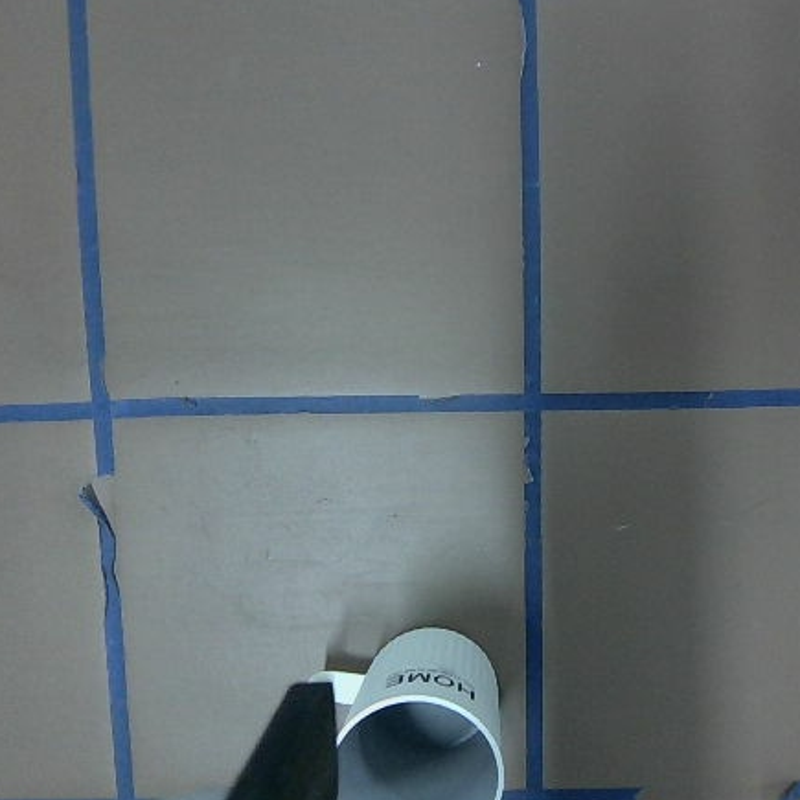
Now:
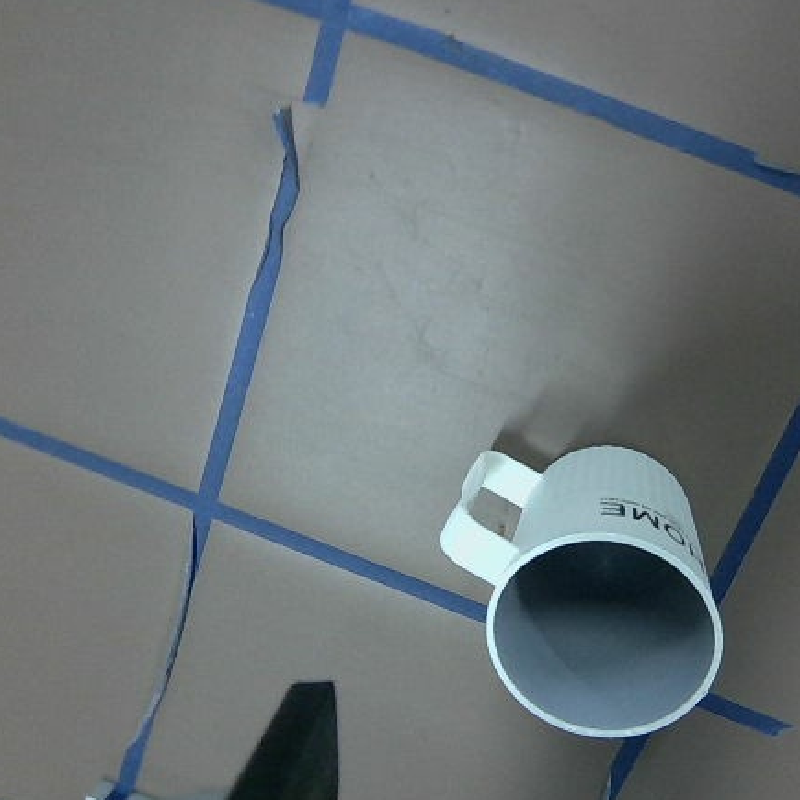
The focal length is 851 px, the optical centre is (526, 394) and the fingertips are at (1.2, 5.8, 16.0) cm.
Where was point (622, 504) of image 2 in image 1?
[402, 674]
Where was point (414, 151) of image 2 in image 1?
[188, 481]
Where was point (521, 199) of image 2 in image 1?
[273, 485]
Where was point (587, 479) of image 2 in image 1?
[386, 664]
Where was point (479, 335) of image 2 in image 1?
[282, 590]
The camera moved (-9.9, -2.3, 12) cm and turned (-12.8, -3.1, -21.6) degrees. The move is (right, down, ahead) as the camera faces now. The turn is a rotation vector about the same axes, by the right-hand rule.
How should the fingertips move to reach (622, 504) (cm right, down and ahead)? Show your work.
In image 1: (402, 674)
Lens distortion: small
Corrected for the turn = (402, 674) rotated by (12.8, 3.1, 21.6) degrees = (397, 425)
Shift in x = 397 - 622 = -225 px
Pixels from centre = 397 - 526 = -129 px
Depth = (focal length · move right - pixels from centre · move ahead) / shift = (851 · (-9.9) - (-129) · 12) / (-225) = (-8424.9 - (-1548)) / (-225) = -6876.9 / (-225) = 30.6 cm
Right of the camera = (x - centre x) · depth / focal length = (622 - 526) · 30.6 / 851 = 3.5 cm
Down from the camera = (y - centre y) · depth / focal length = (504 - 394) · 30.6 / 851 = 4.0 cm
From the fingertips = (right, down, depth) - fingertips = (3.5, 4.0, 30.6) - (1.2, 5.8, 16.0) = (2.3, -1.8, 14.6) cm
Is that point where the fingertips would close? no
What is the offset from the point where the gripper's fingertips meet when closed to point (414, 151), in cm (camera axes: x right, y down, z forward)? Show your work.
In image 1: (188, 481)
Lens distortion: small
Corrected for the turn = (188, 481) rotated by (12.8, 3.1, 21.6) degrees = (261, 172)
Shift in x = 261 - 414 = -153 px
Pixels from centre = 261 - 526 = -265 px
Depth = (focal length · move right - pixels from centre · move ahead) / shift = (851 · (-9.9) - (-265) · 12) / (-153) = (-8424.9 - (-3180)) / (-153) = -5244.9 / (-153) = 34.3 cm
Right of the camera = (x - centre x) · depth / focal length = (414 - 526) · 34.3 / 851 = -4.5 cm
Down from the camera = (y - centre y) · depth / focal length = (151 - 394) · 34.3 / 851 = -9.8 cm
From the fingertips = (right, down, depth) - fingertips = (-4.5, -9.8, 34.3) - (1.2, 5.8, 16.0) = (-5.7, -15.6, 18.3) cm
Is that point where the fingertips would close? no
